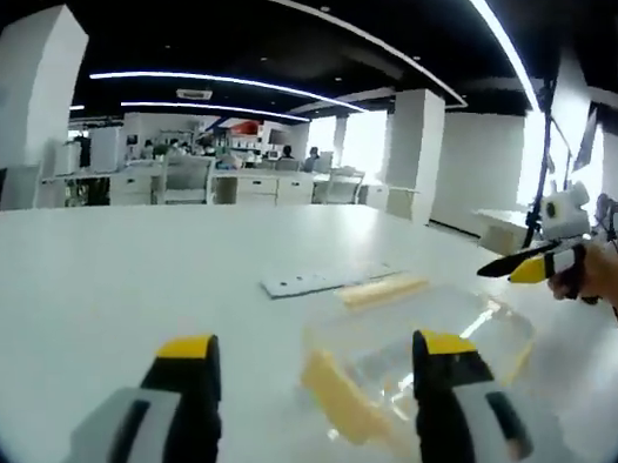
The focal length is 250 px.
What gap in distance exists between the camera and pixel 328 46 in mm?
3054

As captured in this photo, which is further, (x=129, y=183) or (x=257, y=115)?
(x=257, y=115)

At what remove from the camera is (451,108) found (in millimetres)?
4583

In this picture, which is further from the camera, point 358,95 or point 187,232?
point 358,95

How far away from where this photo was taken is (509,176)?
3.686 metres

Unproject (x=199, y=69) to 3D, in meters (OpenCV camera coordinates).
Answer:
(-2.259, -3.249, 3.886)

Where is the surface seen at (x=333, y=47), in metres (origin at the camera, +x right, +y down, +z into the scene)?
(0.365, -2.846, 3.064)

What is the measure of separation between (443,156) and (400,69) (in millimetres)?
2422

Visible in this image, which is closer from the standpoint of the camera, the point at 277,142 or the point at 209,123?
the point at 277,142

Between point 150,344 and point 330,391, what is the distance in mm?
193

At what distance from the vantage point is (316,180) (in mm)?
2715

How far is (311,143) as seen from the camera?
680.8 cm

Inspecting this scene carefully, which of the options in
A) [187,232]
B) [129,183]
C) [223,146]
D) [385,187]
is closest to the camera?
[187,232]

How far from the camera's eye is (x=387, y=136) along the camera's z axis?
5.793 meters

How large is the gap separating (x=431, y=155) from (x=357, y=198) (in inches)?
91.15

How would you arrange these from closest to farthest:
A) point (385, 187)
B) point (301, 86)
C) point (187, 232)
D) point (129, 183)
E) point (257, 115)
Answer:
point (187, 232) → point (129, 183) → point (385, 187) → point (301, 86) → point (257, 115)

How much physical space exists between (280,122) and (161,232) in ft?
22.741

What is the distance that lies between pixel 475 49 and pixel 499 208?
3.184m

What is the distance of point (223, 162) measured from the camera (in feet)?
9.800

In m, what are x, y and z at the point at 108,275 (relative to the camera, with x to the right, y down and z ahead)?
(-0.312, 0.072, 0.288)

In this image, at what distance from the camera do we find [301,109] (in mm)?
6464

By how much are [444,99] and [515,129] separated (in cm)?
168.6

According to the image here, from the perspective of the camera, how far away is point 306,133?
654.3cm
